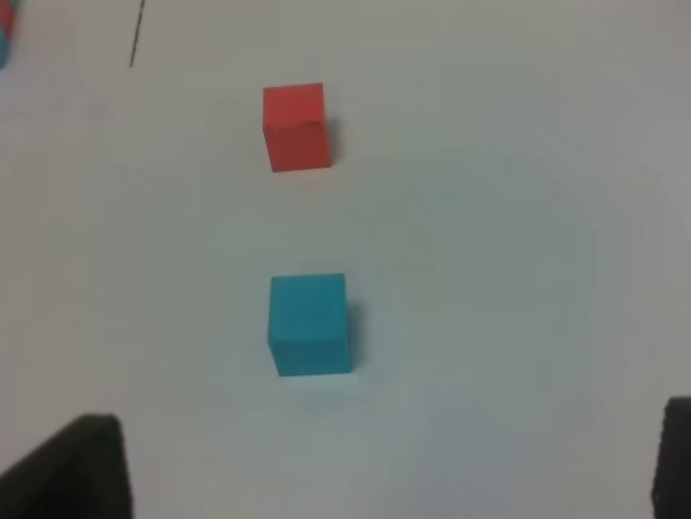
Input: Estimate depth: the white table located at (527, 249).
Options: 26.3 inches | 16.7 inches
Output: 16.7 inches
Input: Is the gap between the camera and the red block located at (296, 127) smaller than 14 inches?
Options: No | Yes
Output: No
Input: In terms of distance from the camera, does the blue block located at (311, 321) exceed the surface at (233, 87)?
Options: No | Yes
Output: No
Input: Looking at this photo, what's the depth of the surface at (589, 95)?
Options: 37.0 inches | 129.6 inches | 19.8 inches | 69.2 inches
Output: 19.8 inches
